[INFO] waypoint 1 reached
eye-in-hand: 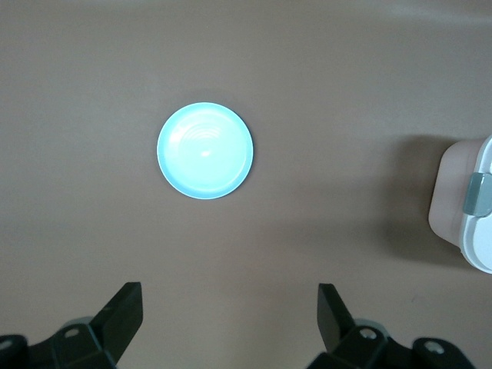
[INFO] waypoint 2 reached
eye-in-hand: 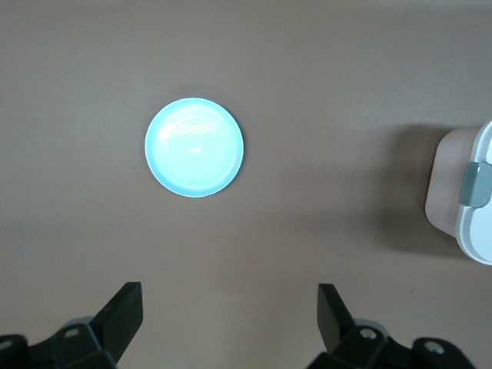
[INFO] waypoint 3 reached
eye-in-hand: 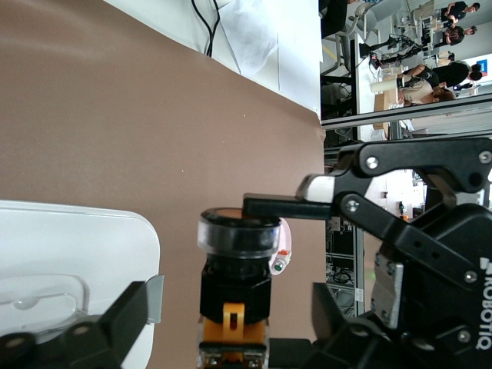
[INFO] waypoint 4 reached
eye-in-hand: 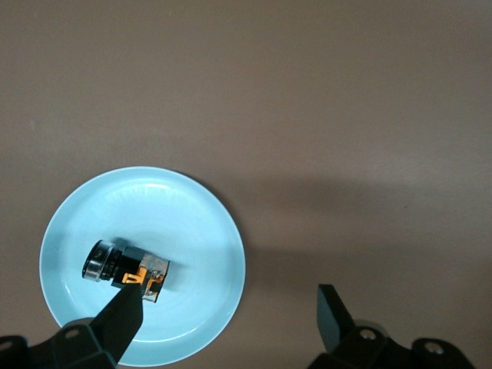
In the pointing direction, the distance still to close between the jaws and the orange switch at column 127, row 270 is 8.4 centimetres.
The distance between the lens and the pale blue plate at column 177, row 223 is 28.1 centimetres.
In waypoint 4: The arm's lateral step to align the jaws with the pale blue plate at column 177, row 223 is 5.6 centimetres left.
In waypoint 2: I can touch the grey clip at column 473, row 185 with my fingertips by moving 33.4 centimetres right, 4.2 centimetres up and 26.7 centimetres forward.
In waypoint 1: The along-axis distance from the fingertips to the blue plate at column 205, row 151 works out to 43.1 centimetres.
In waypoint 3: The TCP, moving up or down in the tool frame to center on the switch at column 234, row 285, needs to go 2.7 centimetres up.
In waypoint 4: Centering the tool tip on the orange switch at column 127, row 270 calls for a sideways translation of 9.2 centimetres left.
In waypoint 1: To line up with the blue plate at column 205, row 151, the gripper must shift left.
